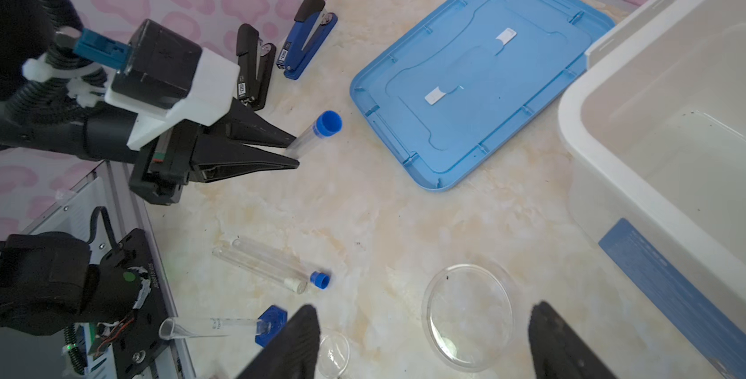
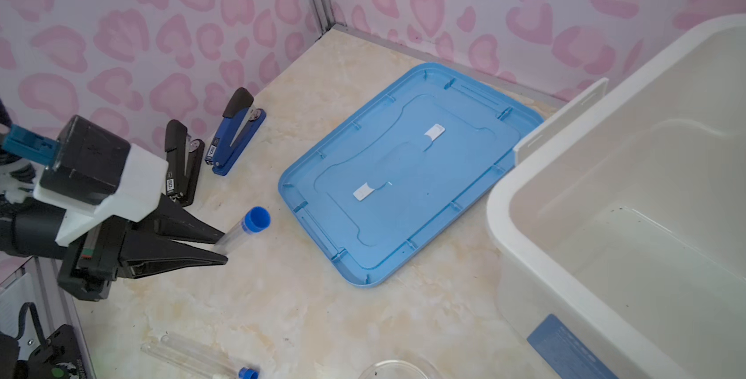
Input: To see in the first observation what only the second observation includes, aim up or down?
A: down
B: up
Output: B
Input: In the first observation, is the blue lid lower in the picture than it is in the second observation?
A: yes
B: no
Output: B
